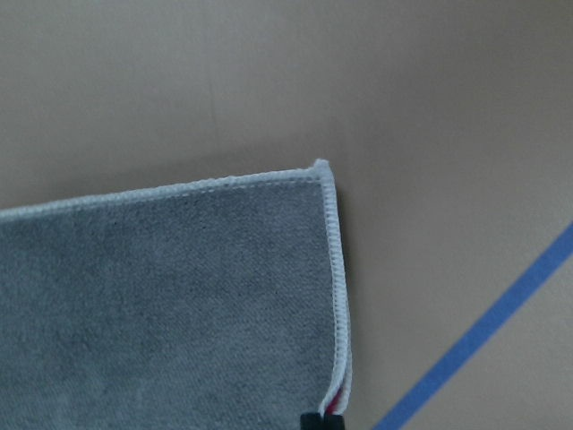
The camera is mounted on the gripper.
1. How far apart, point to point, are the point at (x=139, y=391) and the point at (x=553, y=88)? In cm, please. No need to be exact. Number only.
23
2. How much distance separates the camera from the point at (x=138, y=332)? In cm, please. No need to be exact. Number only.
19
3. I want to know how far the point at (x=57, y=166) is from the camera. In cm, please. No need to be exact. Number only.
21
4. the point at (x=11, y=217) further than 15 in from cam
no
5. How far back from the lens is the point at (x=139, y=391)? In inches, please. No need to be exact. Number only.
8
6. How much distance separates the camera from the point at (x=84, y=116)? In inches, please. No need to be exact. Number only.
8
